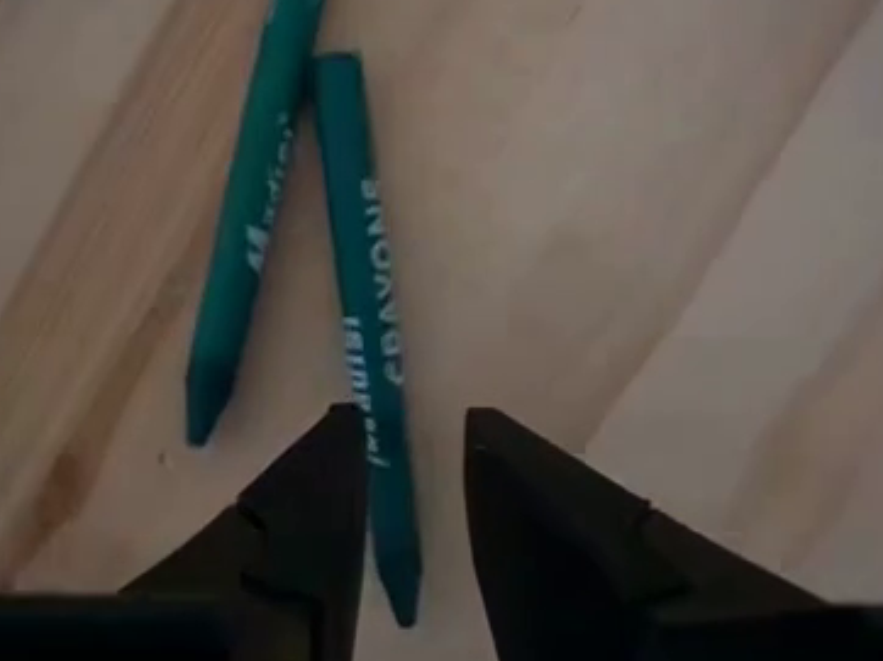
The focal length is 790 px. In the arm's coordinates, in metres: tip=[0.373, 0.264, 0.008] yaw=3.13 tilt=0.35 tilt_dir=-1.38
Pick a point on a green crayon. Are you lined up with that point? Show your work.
Green crayon: at (369, 323)
Spot straight below the gripper: (428, 434)
Offset right in the picture ≈ -0.008 m
Offset up in the picture ≈ 0.018 m
Picture right, in the arm's axes = (cos(yaw), sin(yaw)) = (cos(3.13), sin(3.13)) = (-1.000, 0.012)
Picture up, in the arm's axes = (-sin(yaw), cos(yaw)) = (-0.012, -1.000)
Move = offset right × picture right + offset up × picture up = -0.008 × (-1.000, 0.012) + 0.018 × (-0.012, -1.000) = (0.008, -0.018) m
Goal = tip + move = (0.373, 0.264) + (0.008, -0.018) = (0.381, 0.246) m
Length of the move = √(0.008² + (-0.018)²) = 0.01970 m
Lined up (within 0.02 m)? 0.01970 < 0.02, so yes
